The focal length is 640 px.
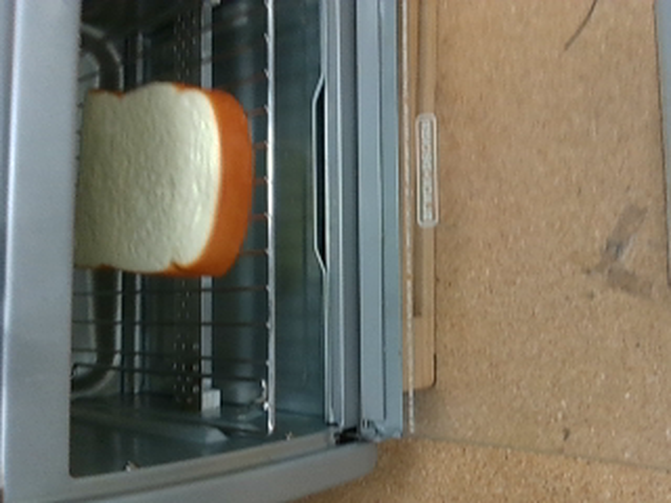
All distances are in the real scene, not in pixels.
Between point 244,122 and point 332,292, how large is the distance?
0.100m

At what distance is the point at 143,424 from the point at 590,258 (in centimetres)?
25.4

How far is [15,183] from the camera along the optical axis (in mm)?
243

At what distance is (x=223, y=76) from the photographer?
1.429ft

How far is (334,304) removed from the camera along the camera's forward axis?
34.5 cm

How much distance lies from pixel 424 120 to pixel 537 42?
0.255ft

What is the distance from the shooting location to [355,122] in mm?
360

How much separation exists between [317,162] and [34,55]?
15.5 cm

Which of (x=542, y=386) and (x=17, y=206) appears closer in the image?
(x=17, y=206)

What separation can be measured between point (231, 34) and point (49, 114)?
20.6 cm

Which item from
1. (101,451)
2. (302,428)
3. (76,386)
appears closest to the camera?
(101,451)

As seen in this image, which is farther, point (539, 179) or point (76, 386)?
point (76, 386)

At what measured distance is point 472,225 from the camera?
0.391m

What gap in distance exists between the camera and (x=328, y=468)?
12.47 inches

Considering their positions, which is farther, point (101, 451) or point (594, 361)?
point (594, 361)

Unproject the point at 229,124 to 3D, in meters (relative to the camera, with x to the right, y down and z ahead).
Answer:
(-0.057, -0.061, 0.313)

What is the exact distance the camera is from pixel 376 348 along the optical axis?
13.54 inches

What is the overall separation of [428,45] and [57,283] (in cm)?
27.1

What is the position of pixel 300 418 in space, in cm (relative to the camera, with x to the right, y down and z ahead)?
(-2.5, 9.3, 35.6)

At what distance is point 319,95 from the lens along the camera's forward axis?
360mm

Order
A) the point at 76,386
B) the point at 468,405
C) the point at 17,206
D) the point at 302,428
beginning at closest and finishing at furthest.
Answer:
1. the point at 17,206
2. the point at 302,428
3. the point at 468,405
4. the point at 76,386

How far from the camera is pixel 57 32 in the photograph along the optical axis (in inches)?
10.00

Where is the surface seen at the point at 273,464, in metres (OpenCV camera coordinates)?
(-0.033, 0.098, 0.296)
